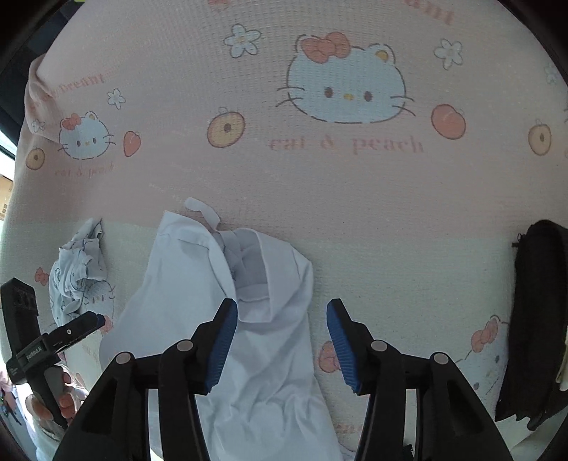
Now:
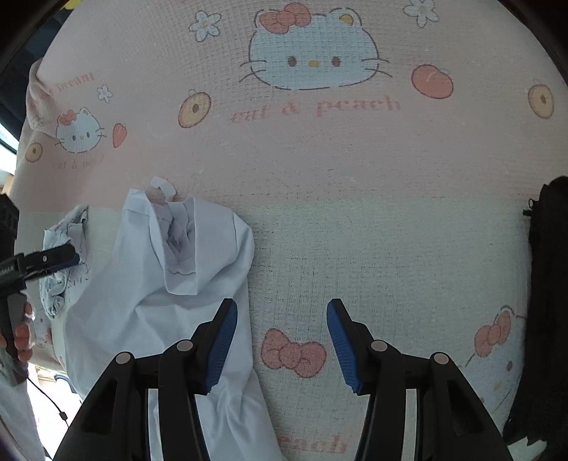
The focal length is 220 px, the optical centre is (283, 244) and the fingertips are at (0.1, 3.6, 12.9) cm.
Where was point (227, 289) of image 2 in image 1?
[295, 315]
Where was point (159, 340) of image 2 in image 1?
[237, 363]
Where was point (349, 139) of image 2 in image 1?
[382, 181]
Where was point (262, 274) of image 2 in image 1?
[318, 299]
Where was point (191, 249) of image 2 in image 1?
[250, 277]
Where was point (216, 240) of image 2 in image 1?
[283, 273]
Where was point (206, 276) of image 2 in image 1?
[278, 305]
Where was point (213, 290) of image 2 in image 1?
[284, 317]
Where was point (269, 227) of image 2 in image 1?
[322, 259]
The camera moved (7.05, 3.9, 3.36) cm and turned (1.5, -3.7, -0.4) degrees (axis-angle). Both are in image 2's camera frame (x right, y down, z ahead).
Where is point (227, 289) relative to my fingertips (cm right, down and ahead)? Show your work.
Match in image 1: (295, 315)
Lens distortion: small
With the camera's turn undone = (295, 315) rotated by (-1.5, 3.7, 0.4) degrees = (309, 322)
Disparity in x = 309 - 227 = 82 px
Pixels from centre = 309 - 283 = 26 px
Depth = (focal length · move right - pixels from centre · move ahead) / disparity = (220 · 7.05 - 26 · 3.36) / 82 = (1551 - 87.36) / 82 = 1463.64 / 82 = 17.8 cm
Right of the camera ≈ -4.7 cm
Down from the camera ≈ 3.8 cm
From the fingertips = (right, down, depth) - fingertips = (-4.7, 3.8, 17.8) - (0.1, 3.6, 12.9) = (-4.8, 0.2, 4.9) cm
Between the fingers? no
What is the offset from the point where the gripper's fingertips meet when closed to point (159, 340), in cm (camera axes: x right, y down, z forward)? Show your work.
Match in image 1: (237, 363)
Lens distortion: too large to triangulate
Depth ≈ 17.8 cm
Right of the camera ≈ -12.3 cm
Down from the camera ≈ 9.5 cm
From the fingertips = (right, down, depth) - fingertips = (-12.3, 9.5, 17.8) - (0.1, 3.6, 12.9) = (-12.4, 5.9, 4.9) cm
Between the fingers? no
